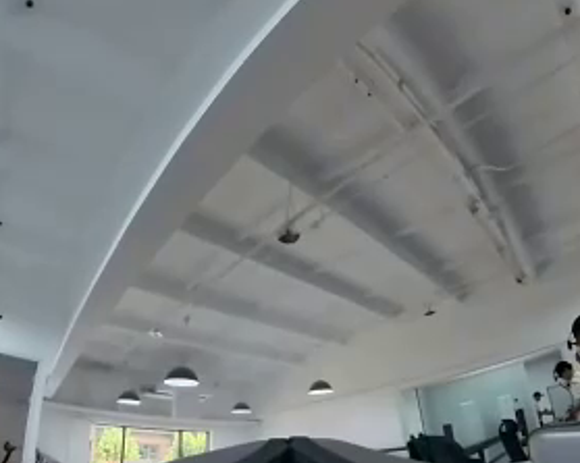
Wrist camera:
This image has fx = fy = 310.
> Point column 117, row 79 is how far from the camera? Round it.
approx. 217 cm
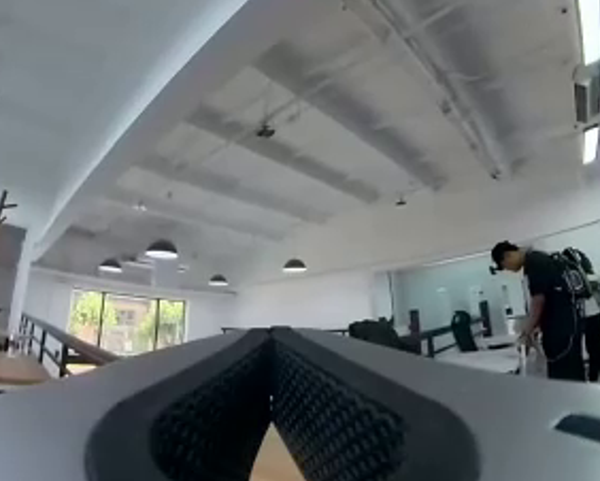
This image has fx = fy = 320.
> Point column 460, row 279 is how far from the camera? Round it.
approx. 610 cm
